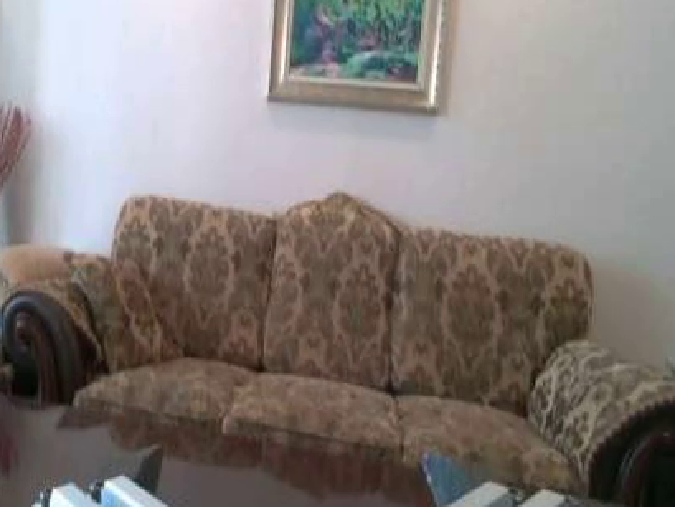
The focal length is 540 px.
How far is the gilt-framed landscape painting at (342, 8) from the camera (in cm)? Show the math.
Actual size ≈ 78.2 cm
Opposite edges: (276, 4), (444, 16)
Size in pixels = √((444 - 276)² + (16 - 4)²) = 168 px
Depth = focal length × actual size / size in pixels = 540 × 78.2 / 168 = 251.4 cm
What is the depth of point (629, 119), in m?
2.332
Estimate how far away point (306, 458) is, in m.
1.263
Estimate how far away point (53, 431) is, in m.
1.273
